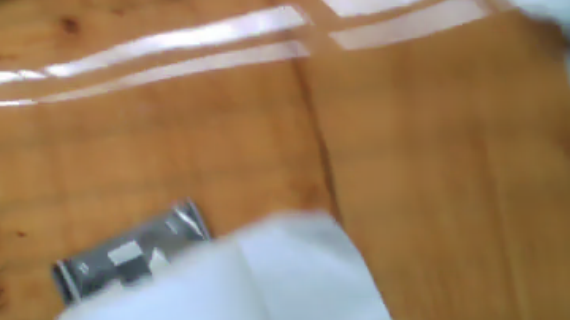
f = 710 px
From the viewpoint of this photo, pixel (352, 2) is 48.3 cm away.
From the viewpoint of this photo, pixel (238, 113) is 47.2 cm away.
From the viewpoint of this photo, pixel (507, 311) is 47.5 cm away.
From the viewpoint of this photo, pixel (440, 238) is 47.6 cm away.
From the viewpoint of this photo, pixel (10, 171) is 45.7 cm away.
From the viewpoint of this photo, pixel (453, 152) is 48.1 cm away.
